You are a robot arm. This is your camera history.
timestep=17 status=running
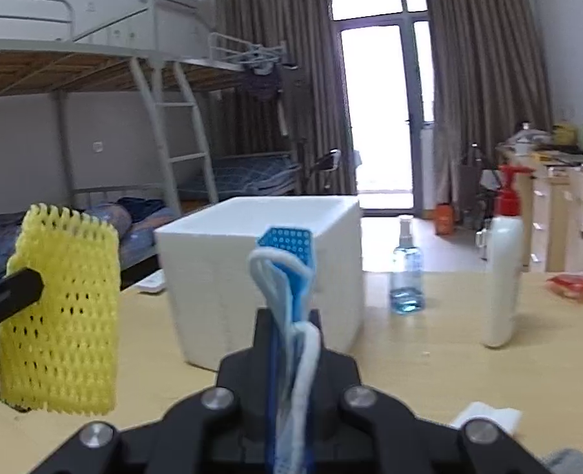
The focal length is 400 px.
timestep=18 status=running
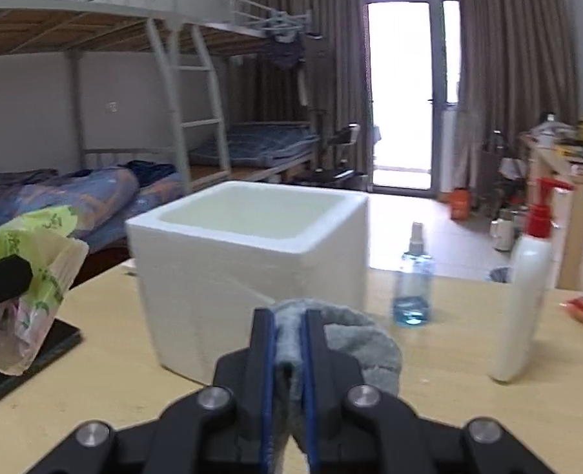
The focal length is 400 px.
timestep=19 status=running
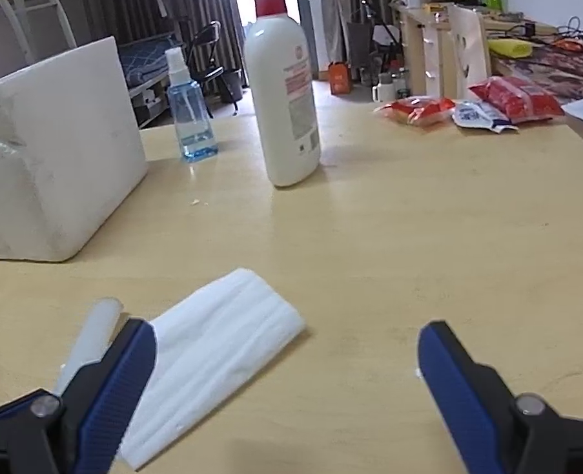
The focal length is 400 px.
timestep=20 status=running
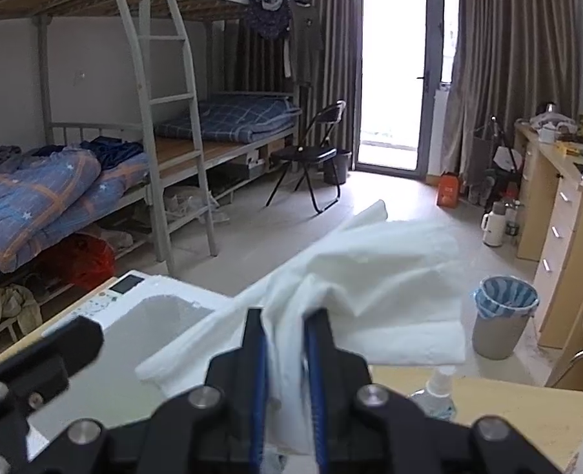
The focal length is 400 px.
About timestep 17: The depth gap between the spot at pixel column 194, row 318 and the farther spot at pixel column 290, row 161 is 3.389 metres.
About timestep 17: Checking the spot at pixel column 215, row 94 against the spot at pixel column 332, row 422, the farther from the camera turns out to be the spot at pixel column 215, row 94.
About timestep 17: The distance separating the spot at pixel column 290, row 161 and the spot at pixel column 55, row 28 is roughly 2.449 metres.
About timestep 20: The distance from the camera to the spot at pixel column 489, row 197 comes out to 2.706 metres.
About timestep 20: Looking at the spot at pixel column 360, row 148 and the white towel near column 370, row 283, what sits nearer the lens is the white towel near column 370, row 283.
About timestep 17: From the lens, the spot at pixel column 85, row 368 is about 0.194 metres away.
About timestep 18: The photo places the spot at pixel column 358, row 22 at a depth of 3.329 metres.
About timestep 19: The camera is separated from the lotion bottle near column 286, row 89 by 0.298 metres.
